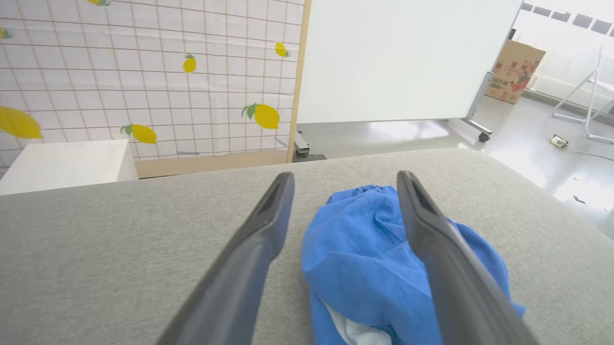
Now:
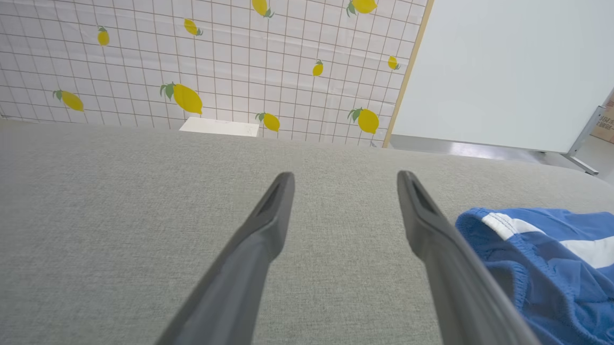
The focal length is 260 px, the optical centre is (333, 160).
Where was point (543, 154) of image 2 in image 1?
[447, 121]
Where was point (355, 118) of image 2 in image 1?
[251, 116]
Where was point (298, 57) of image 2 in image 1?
[159, 52]
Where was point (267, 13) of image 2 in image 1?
[102, 1]
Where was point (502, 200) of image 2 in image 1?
hidden
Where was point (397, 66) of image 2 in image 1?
[287, 53]
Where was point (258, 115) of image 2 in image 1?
[123, 129]
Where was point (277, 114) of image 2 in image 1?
[149, 123]
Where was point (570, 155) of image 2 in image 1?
[468, 119]
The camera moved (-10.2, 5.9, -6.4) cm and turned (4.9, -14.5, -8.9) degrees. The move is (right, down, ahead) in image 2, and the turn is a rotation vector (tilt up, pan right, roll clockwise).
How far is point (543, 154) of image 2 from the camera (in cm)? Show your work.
Same point in image 1: (447, 121)
Lens distortion: too large to triangulate
Depth ≈ 142.6 cm
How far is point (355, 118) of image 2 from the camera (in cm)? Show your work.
Same point in image 1: (251, 116)
Lens distortion: small
Without the rotation = (251, 116) rotated by (-4.9, 14.5, 8.9) degrees = (325, 133)
Disparity in x = 325 - 355 = -30 px
Pixels from centre = 325 - 333 = -8 px
Depth = (focal length · move right - pixels from centre · move ahead) / disparity = (260 · (-10.2) - (-8) · (-6.4)) / (-30) = (-2652 - 51.2) / (-30) = -2703.2 / (-30) = 90.1 cm
